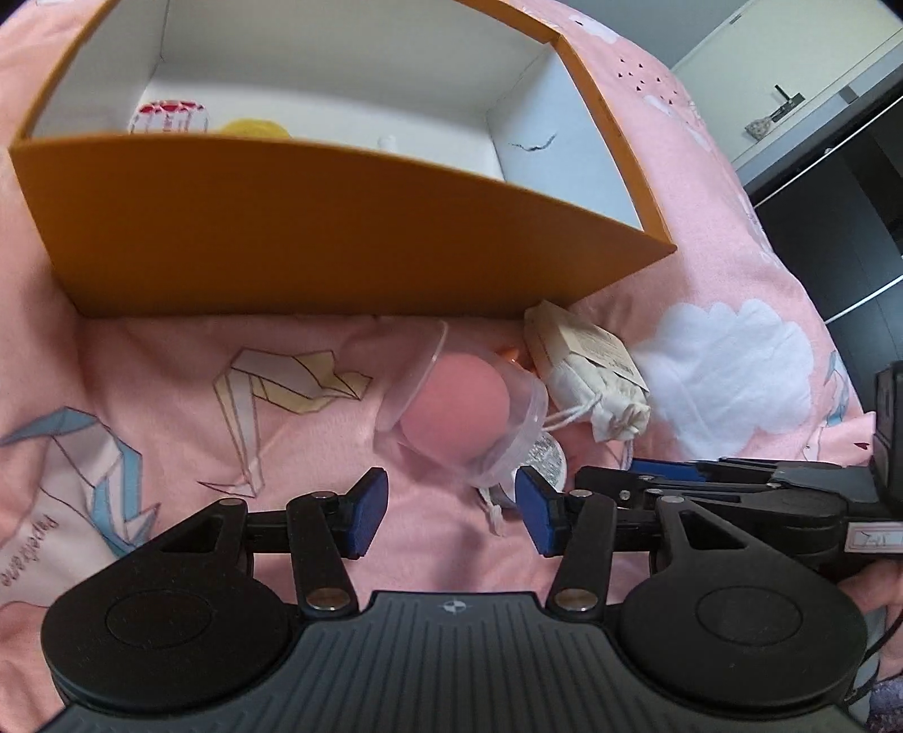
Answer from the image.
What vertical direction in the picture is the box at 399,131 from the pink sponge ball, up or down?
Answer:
Up.
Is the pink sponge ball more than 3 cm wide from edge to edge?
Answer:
Yes.
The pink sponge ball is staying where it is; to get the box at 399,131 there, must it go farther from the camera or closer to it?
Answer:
Closer.
